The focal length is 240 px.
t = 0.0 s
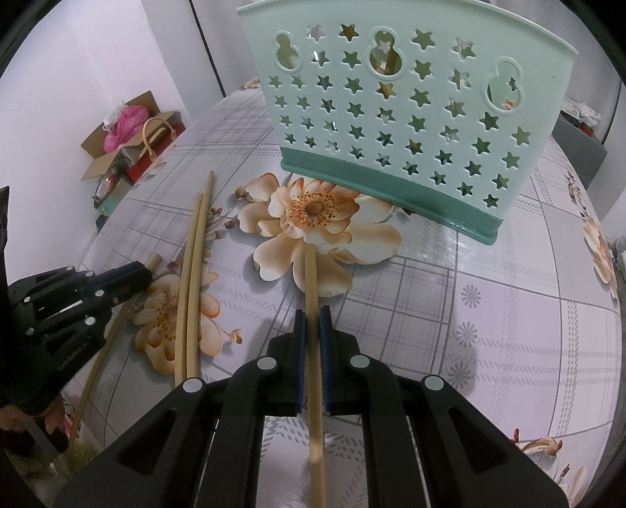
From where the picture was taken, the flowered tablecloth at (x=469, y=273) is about 13.1 cm away.
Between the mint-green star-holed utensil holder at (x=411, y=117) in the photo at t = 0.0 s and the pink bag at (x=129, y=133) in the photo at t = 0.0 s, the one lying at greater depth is the pink bag.
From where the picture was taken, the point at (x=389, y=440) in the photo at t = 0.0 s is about 4.4 cm away.
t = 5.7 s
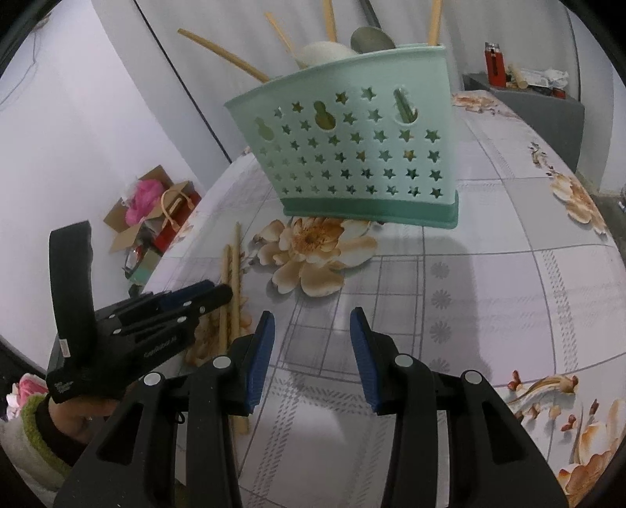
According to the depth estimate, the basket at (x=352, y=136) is 16.2 cm from the camera.
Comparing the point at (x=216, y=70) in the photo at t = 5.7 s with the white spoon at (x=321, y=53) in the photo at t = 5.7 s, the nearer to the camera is the white spoon at (x=321, y=53) in the photo at t = 5.7 s.
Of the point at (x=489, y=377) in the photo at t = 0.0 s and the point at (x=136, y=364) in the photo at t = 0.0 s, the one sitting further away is the point at (x=136, y=364) in the photo at t = 0.0 s.
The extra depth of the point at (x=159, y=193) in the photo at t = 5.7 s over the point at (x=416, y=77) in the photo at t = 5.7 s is 93.4 cm.
